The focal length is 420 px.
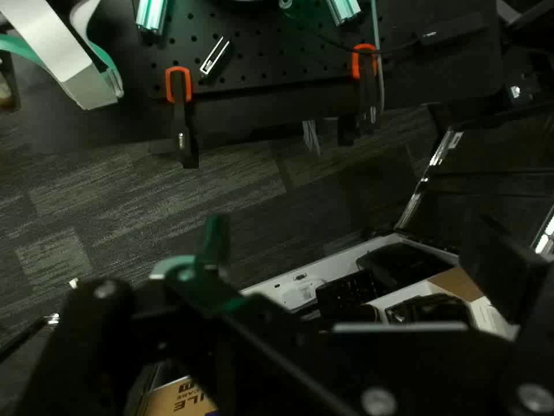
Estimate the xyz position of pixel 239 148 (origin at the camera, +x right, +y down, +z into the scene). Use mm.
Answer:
(-160, -253, 1790)

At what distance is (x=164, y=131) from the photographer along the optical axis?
21.91 inches

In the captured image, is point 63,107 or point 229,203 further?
point 229,203

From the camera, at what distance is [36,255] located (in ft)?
5.620

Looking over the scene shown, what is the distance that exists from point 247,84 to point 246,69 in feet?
0.061

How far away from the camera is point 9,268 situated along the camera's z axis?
1702mm

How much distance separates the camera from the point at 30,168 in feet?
5.554

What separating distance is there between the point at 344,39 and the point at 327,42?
0.088 feet

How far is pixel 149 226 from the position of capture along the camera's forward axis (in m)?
1.766

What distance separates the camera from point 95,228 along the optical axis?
1738mm

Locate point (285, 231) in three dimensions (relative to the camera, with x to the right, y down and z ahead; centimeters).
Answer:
(3.6, 10.1, 182.4)

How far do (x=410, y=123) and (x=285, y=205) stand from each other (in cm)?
66.2

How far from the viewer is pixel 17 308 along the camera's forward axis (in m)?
1.713

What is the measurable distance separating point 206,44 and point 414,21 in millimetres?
302

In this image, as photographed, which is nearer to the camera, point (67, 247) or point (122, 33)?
point (122, 33)

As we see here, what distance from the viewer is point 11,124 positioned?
167.5cm

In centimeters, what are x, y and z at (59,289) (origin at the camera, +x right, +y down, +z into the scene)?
(-88.6, 33.1, 173.0)

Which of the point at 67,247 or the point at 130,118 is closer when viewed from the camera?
the point at 130,118

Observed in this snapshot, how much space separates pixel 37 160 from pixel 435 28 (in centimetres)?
160.7

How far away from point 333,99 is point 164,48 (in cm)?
23.5

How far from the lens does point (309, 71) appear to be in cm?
57.9
